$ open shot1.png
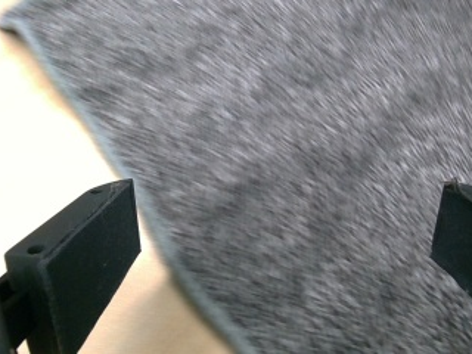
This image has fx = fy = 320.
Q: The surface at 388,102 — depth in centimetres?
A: 13.8 centimeters
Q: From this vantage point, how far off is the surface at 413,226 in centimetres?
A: 10.4 centimeters
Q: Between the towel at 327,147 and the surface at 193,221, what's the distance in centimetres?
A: 5.8 centimeters
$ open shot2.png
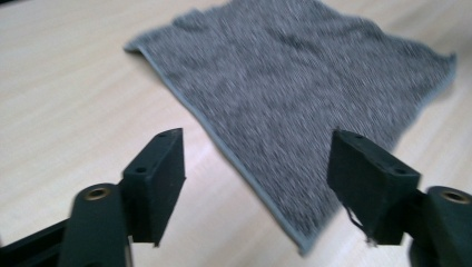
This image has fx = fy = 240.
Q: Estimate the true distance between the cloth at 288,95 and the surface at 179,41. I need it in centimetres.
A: 14.7 centimeters
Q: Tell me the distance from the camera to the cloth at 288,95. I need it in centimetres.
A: 23.7 centimeters
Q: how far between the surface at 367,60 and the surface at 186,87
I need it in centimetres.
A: 20.3 centimeters
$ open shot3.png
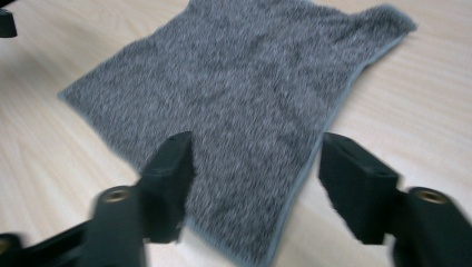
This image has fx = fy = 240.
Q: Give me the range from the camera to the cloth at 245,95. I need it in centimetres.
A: 23.4 centimeters
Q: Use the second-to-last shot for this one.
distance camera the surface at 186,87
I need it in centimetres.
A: 24.1 centimeters
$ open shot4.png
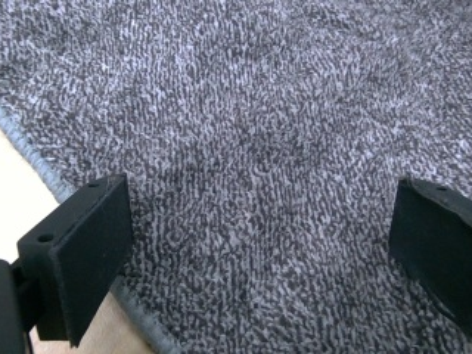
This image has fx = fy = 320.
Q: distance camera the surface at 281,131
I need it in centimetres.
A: 10.5 centimeters
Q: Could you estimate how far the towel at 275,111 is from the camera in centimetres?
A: 10.9 centimeters
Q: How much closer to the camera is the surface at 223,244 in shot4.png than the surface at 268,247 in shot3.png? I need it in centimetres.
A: 7.4 centimeters
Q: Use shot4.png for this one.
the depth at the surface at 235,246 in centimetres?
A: 8.8 centimeters
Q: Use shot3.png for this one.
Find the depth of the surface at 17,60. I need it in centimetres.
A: 31.8 centimeters
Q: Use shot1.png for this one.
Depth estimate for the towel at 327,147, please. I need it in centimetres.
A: 12.3 centimeters
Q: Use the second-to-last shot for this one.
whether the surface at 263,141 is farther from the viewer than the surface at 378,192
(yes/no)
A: yes
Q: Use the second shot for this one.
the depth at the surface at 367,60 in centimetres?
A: 27.0 centimeters
